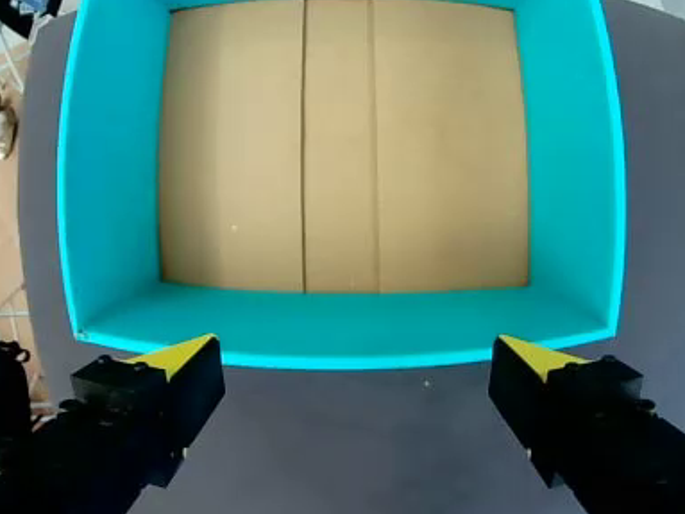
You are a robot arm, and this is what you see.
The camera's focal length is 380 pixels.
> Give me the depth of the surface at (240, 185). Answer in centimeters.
Approx. 33.0 cm
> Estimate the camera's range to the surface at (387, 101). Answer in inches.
Approx. 12.4 in
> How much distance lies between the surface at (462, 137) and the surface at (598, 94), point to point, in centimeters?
Approx. 14.0 cm
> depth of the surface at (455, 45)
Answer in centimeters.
Approx. 30.2 cm
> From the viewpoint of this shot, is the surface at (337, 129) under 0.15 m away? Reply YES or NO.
NO
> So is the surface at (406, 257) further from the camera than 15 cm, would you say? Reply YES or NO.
YES
